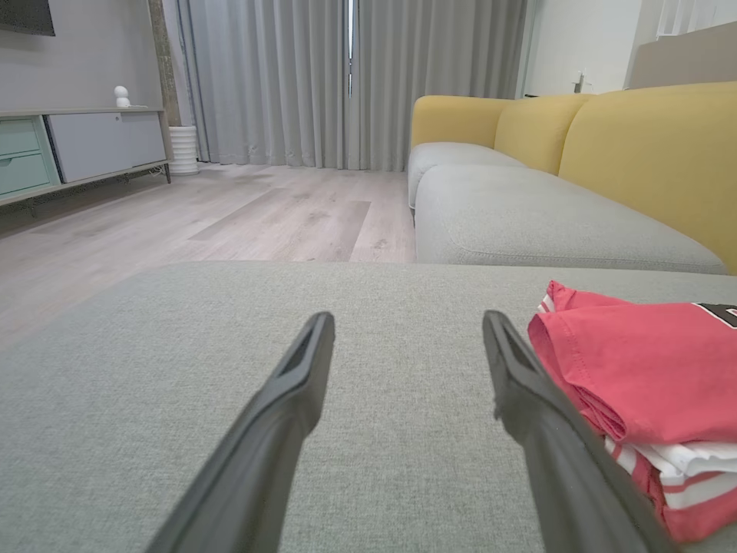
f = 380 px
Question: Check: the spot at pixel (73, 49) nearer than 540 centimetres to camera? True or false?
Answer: true

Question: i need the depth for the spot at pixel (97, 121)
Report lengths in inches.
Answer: 83.6 inches

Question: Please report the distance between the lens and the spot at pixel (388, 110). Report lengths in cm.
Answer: 348.7 centimetres

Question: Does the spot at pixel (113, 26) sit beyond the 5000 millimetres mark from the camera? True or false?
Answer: false

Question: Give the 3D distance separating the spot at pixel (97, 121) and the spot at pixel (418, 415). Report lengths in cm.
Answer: 256.8 centimetres

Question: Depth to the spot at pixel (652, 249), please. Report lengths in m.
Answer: 0.635 metres

